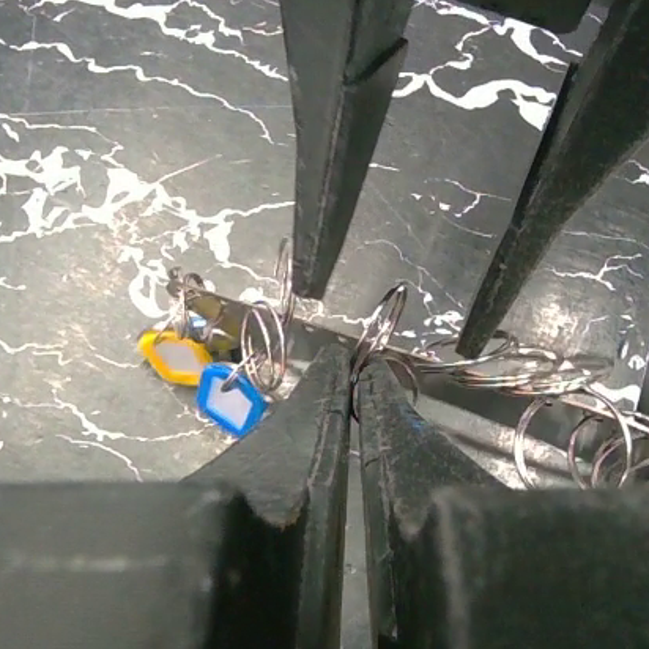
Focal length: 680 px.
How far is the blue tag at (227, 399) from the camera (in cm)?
26.4
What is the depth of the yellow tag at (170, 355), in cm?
28.0
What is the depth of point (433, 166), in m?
0.316
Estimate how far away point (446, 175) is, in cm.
31.4
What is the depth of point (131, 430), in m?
0.267
